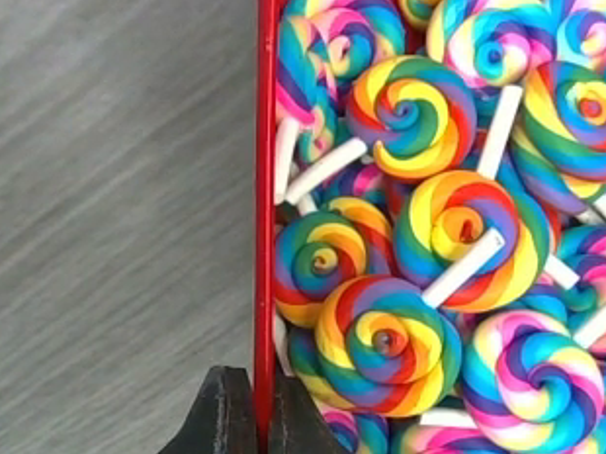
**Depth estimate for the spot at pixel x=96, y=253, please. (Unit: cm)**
around 20.4 centimetres

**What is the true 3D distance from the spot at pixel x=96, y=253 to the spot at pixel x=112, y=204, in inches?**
around 0.5 inches

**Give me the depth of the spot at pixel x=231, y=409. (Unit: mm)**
around 116 millimetres

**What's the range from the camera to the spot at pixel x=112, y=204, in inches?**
around 8.0 inches

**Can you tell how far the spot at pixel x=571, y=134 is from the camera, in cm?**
around 15.8 centimetres

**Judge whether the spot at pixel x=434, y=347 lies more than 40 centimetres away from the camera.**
no

